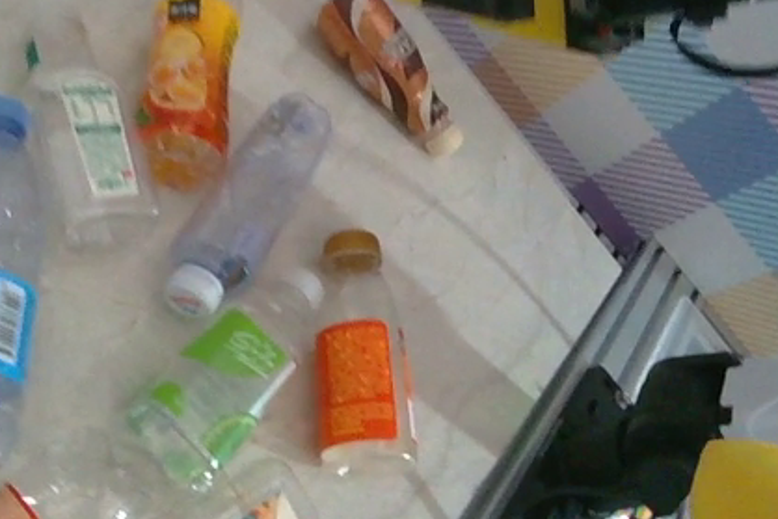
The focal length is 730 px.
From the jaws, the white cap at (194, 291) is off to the left as seen in the photo.
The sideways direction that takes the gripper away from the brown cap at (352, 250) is left.
